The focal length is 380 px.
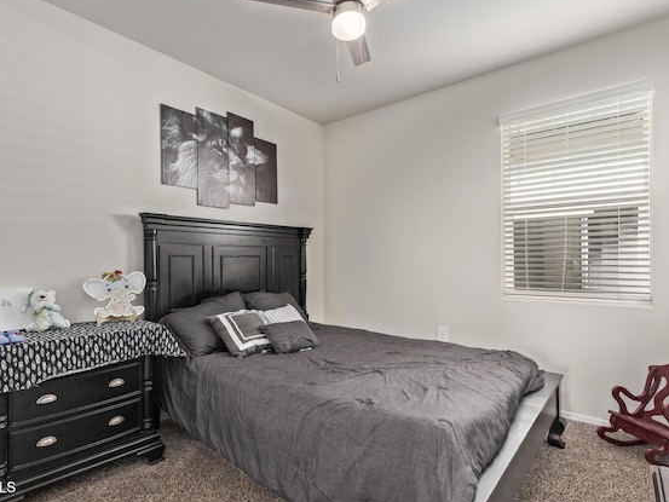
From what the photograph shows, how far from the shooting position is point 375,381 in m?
1.89

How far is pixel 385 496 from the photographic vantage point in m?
1.36

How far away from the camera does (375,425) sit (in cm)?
148

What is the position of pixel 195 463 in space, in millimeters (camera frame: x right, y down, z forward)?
(-817, 1248, 2170)

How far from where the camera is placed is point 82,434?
194 centimetres

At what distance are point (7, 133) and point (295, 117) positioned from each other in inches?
102

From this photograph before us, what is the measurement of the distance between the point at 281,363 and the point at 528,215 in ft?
7.58

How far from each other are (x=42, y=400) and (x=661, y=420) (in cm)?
366

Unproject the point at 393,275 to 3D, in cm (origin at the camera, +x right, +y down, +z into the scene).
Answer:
(60, 25, 386)

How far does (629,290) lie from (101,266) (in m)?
3.64

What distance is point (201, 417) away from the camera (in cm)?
213

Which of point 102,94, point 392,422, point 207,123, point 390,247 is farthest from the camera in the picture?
point 390,247

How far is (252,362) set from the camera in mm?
2233

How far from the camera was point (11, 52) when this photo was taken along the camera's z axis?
211 cm

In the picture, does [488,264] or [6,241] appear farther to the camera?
[488,264]

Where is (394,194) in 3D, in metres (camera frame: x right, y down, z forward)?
(0.61, -0.58, 3.86)

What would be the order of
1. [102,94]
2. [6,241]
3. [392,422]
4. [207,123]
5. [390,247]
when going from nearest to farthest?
[392,422] < [6,241] < [102,94] < [207,123] < [390,247]

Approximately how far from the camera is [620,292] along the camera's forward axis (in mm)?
2775

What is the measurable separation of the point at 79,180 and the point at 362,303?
279cm

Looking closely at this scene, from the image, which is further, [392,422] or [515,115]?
[515,115]

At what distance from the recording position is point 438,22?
2.54 meters

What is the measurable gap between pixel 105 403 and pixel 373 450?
1540mm
